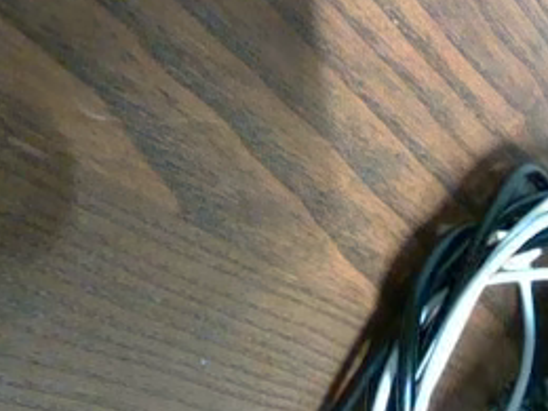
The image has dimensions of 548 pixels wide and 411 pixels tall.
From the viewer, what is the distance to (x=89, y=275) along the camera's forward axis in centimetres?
12.8

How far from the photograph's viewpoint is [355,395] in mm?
176

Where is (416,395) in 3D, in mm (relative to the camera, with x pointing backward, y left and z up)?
(-176, -37, -49)

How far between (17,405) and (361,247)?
0.086 meters

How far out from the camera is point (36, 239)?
0.395ft

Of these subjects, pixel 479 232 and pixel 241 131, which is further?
pixel 479 232

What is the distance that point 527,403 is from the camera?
218 mm

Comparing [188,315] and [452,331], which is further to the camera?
[452,331]

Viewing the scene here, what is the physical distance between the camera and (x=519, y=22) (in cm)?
18.9

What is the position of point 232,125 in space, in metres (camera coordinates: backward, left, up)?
(-0.140, 0.008, 0.016)

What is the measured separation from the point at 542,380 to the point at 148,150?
16.1 cm

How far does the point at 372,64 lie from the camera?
159mm

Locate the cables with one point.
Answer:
(464, 329)

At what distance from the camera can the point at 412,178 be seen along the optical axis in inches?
6.90

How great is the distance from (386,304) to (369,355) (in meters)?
0.014

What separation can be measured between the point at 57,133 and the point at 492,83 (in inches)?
4.75

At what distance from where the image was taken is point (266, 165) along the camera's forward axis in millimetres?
147

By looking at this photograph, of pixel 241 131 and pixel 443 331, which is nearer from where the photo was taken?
pixel 241 131
